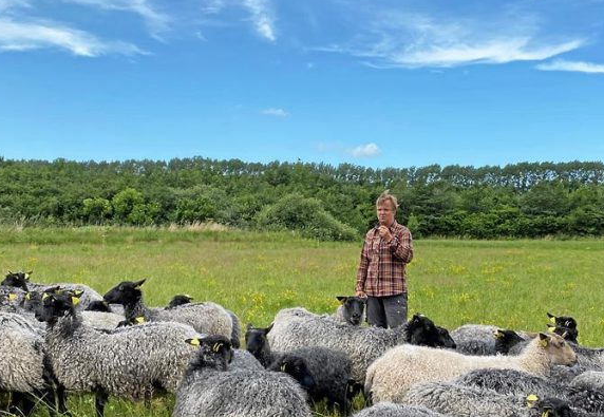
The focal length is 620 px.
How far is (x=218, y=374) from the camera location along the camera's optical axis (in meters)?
6.29

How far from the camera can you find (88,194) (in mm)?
80269

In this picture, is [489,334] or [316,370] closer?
[316,370]

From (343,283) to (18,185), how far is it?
225ft

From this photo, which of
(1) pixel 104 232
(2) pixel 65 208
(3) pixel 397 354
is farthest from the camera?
(2) pixel 65 208

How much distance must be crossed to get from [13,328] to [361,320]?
216 inches

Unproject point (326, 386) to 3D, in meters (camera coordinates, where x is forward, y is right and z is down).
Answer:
(8.20, 0.34, 2.40)

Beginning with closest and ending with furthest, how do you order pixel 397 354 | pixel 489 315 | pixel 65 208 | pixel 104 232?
pixel 397 354 → pixel 489 315 → pixel 104 232 → pixel 65 208

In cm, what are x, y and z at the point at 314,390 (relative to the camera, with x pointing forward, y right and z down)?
(796, 16, 237)

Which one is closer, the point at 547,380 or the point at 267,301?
the point at 547,380

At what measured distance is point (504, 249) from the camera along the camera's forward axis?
42912 millimetres

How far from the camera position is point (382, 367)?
301 inches

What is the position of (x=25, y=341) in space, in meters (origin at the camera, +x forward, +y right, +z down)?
(8.47, -3.62, 1.78)

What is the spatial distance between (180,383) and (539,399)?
3743 millimetres

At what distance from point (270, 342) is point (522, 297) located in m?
11.3

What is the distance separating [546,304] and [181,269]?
13512 millimetres

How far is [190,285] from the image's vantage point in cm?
1984

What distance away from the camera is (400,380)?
7.36 metres

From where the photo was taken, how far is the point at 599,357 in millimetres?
8603

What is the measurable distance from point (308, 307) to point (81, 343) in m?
8.97

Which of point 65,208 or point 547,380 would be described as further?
point 65,208

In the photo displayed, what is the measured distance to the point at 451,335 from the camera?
1056cm

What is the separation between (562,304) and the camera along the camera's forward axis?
1753 cm
